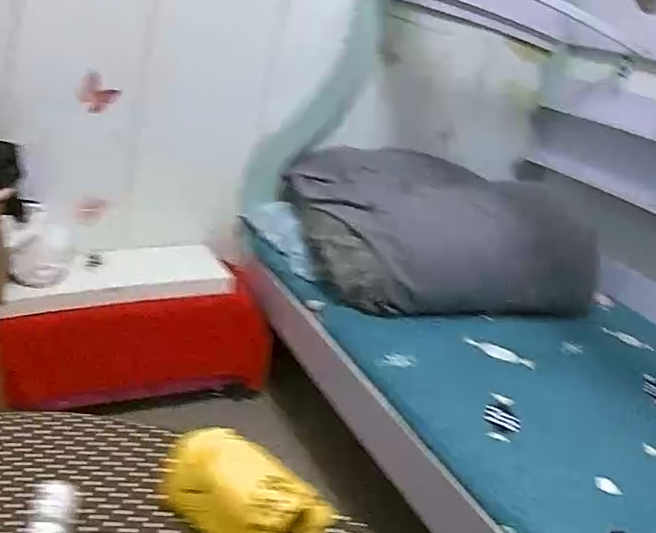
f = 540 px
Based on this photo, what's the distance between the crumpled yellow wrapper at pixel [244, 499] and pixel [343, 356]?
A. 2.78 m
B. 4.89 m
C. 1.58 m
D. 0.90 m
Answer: D
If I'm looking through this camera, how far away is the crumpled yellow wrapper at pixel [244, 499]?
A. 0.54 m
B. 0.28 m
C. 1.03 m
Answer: B
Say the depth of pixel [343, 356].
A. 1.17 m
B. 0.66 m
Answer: A
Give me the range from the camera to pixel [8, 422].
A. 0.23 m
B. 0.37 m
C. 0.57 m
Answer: B
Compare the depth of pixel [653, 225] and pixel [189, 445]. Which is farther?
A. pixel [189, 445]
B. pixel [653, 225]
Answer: B
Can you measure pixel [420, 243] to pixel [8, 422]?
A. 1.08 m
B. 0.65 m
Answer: A
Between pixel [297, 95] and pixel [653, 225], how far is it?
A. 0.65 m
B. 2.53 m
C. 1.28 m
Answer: C
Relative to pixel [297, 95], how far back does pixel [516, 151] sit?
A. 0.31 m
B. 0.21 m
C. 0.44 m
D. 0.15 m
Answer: C
